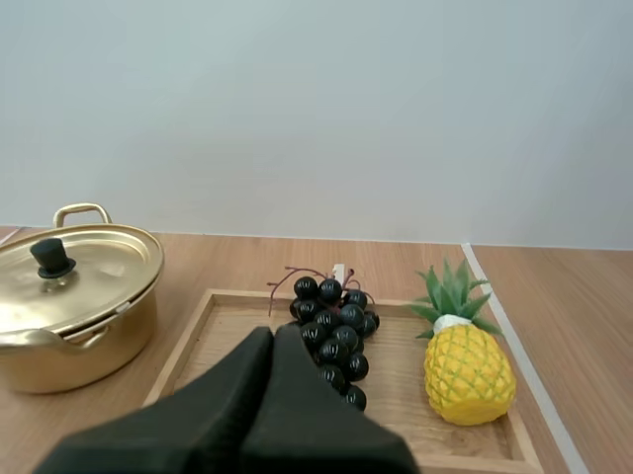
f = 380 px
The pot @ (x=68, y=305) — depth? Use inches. 11.1 inches.
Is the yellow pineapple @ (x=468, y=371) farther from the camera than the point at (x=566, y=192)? No.
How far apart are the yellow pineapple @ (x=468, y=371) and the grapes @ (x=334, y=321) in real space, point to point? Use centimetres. 10.1 centimetres.
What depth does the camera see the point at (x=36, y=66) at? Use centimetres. 42.6 centimetres.
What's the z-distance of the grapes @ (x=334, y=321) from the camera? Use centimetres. 29.6 centimetres.
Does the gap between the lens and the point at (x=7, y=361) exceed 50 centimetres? No.
